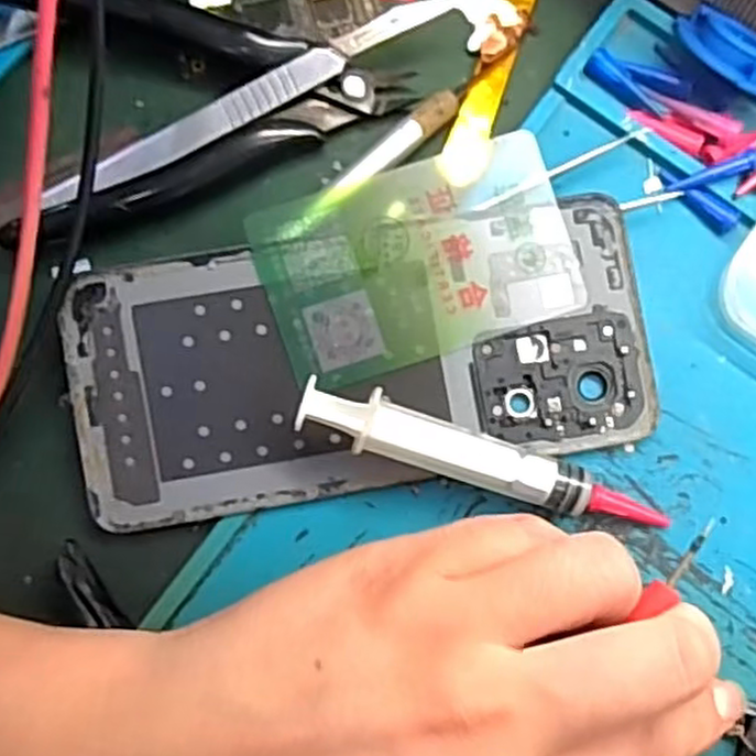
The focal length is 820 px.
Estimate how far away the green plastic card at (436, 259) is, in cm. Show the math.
Edge pixels: (271, 311), (562, 215)
Actual size ≈ 8.6 cm
Apparent size = sqrt((562 - 271)^2 + (311 - 215)^2) = 306 px
Depth = focal length * actual size / apparent size = 820 * 8.6 / 306 = 23.0 cm
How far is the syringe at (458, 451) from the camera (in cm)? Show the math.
Edge pixels: (299, 402), (668, 520)
Actual size ≈ 10.3 cm
Apparent size = sqrt((668 - 299)^2 + (520 - 402)^2) = 387 px
Depth = focal length * actual size / apparent size = 820 * 10.3 / 387 = 21.8 cm
